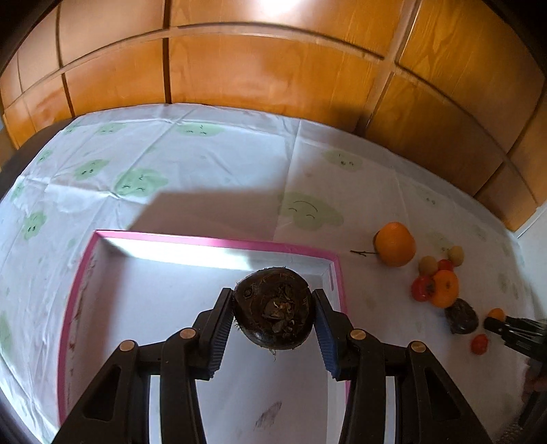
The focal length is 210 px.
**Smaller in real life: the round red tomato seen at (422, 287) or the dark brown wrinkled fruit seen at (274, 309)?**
The round red tomato.

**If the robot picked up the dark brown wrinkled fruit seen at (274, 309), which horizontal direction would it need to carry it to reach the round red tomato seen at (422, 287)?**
Right.

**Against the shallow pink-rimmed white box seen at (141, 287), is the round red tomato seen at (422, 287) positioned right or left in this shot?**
Right.

